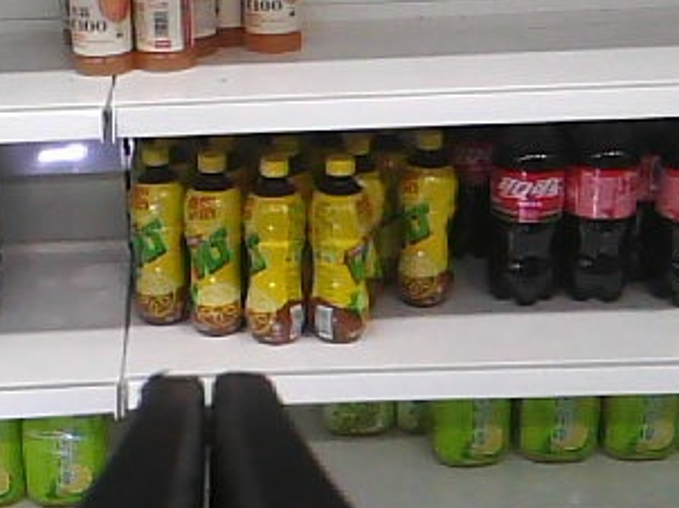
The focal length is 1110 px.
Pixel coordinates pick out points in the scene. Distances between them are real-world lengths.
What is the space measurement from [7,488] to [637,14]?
944 millimetres

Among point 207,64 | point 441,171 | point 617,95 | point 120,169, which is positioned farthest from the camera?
point 120,169

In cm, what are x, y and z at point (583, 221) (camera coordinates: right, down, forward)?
(26.7, -3.7, 127.9)

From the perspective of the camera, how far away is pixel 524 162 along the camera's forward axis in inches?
49.12

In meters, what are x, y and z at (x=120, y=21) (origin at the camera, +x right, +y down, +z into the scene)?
(-0.222, -0.236, 1.101)

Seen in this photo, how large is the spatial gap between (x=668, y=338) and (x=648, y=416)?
0.22 meters

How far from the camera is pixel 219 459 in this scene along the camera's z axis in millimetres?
98

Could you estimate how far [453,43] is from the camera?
1.23 metres

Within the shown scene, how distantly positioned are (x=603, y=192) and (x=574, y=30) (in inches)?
7.36

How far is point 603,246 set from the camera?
4.221 ft

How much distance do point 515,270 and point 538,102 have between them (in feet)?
0.92

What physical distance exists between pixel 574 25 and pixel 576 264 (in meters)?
0.27

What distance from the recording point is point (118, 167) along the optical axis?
1425 millimetres

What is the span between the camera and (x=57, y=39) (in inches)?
49.53

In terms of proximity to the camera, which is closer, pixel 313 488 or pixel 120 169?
pixel 313 488

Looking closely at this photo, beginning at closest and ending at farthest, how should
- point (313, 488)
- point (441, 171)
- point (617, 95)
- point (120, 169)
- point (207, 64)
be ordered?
point (313, 488), point (617, 95), point (207, 64), point (441, 171), point (120, 169)

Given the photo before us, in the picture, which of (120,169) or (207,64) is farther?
(120,169)

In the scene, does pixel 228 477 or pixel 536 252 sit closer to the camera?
pixel 228 477

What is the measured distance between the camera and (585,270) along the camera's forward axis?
1302mm

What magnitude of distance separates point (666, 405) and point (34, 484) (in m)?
0.77

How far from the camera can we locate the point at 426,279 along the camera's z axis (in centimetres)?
128.2

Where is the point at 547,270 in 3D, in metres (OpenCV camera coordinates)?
(0.231, 0.018, 1.297)

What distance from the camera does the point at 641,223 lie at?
4.331 ft
